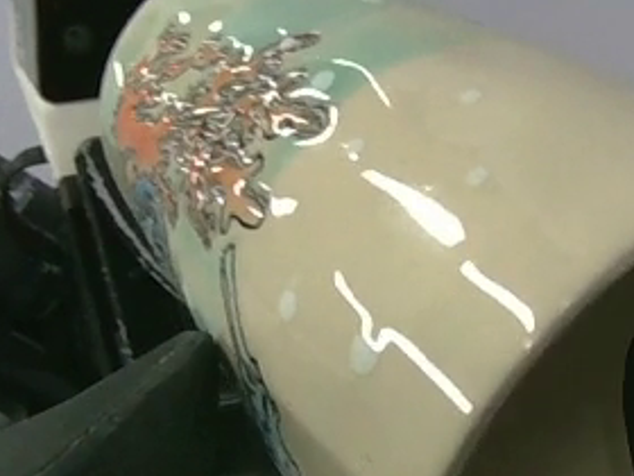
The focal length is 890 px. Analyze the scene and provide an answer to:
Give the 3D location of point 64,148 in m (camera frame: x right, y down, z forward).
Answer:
(-0.070, -0.025, 0.263)

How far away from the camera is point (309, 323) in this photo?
12.2 cm

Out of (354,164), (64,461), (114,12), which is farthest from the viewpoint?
(114,12)

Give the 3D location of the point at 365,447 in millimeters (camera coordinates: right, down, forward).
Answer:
(6, 25, 109)

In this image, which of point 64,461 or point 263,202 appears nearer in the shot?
point 64,461

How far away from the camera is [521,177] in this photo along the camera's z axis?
11.1cm

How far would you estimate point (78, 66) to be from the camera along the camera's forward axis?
269 mm

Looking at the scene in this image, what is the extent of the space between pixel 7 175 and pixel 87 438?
236 millimetres

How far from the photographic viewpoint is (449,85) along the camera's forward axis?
0.430 feet

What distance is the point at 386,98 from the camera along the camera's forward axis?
0.134 m

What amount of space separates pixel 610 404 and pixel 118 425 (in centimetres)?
9.7

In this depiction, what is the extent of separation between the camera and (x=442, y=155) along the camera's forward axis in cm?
12.0

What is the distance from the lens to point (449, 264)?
10.8 cm

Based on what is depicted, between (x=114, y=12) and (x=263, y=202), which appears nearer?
(x=263, y=202)

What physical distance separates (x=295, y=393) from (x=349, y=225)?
2.4 cm

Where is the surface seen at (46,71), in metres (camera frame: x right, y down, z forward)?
(-0.076, -0.047, 0.266)

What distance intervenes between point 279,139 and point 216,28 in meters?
0.041

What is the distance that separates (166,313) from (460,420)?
16.4 cm

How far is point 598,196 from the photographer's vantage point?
0.103m

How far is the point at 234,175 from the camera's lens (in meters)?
0.146

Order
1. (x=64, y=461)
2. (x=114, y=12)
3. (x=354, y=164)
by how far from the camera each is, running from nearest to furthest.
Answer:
1. (x=64, y=461)
2. (x=354, y=164)
3. (x=114, y=12)
